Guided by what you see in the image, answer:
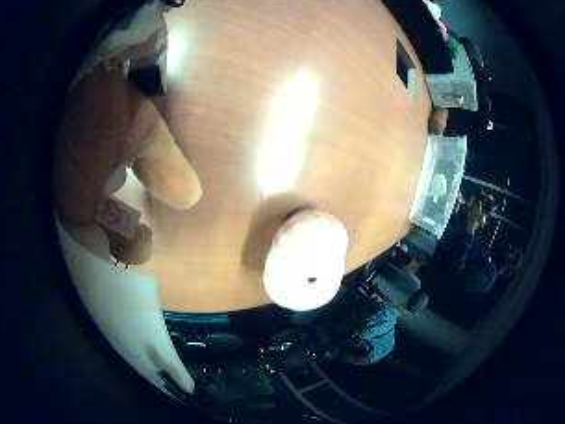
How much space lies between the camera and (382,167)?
25.6cm

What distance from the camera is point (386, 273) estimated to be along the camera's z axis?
206.6cm

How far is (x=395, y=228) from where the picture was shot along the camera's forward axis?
46.4 cm

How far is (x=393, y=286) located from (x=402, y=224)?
2310 mm

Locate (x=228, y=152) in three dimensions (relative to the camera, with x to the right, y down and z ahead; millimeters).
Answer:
(-60, -61, 139)

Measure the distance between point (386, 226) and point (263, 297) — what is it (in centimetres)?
42.6

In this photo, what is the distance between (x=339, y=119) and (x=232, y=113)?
0.152 m

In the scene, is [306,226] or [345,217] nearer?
[306,226]

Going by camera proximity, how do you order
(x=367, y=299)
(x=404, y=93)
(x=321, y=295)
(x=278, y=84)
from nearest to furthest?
(x=278, y=84)
(x=321, y=295)
(x=404, y=93)
(x=367, y=299)

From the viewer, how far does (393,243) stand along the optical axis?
534mm

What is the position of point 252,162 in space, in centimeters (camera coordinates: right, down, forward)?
(-3.6, -5.6, 15.3)

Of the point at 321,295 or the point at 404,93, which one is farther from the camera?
the point at 404,93

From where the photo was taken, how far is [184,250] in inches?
6.74

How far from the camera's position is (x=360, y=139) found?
196 millimetres

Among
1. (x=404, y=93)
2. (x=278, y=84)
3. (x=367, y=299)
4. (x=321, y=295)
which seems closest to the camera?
(x=278, y=84)

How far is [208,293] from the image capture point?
0.221m

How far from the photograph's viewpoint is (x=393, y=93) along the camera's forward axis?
6.85 inches

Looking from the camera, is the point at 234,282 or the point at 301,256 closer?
the point at 301,256

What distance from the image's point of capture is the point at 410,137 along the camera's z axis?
0.874 feet

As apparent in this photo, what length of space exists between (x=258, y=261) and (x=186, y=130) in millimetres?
206

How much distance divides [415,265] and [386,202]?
2.492m

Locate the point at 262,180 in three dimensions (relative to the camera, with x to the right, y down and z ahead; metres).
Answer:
(-0.026, -0.038, 0.168)

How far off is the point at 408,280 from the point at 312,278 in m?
2.638
